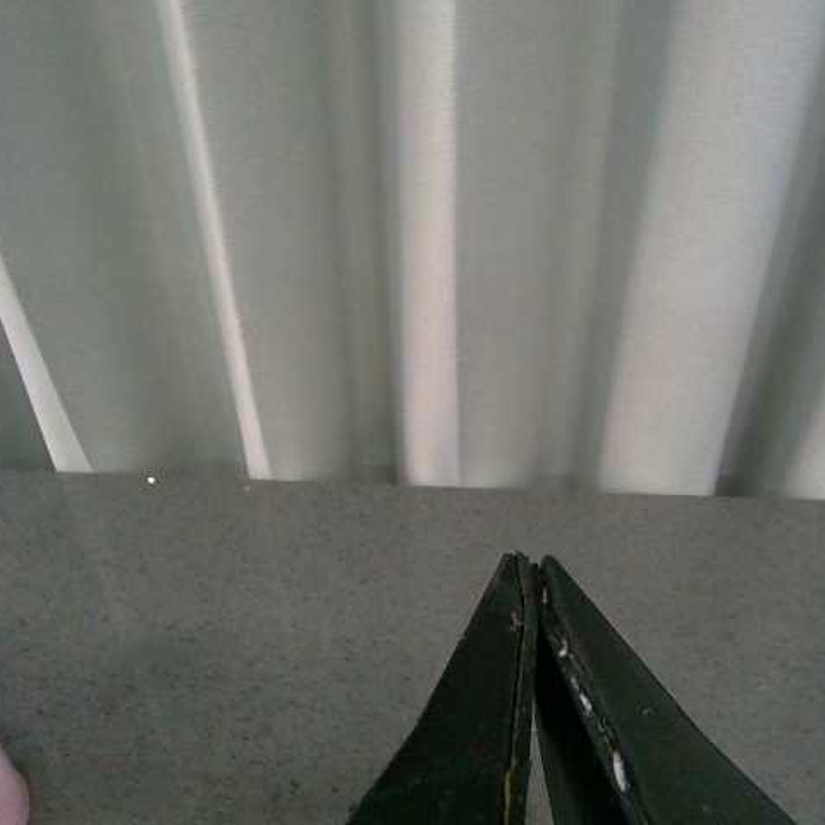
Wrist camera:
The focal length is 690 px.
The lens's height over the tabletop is 13.4 inches.
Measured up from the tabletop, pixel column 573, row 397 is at 2.5 inches.
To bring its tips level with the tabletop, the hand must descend 10.5 inches.
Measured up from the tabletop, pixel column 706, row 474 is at 0.6 inches.
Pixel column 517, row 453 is 0.9 inches above the tabletop.
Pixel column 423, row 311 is 6.2 inches above the tabletop.
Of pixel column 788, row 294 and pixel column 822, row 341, pixel column 822, row 341 is lower.
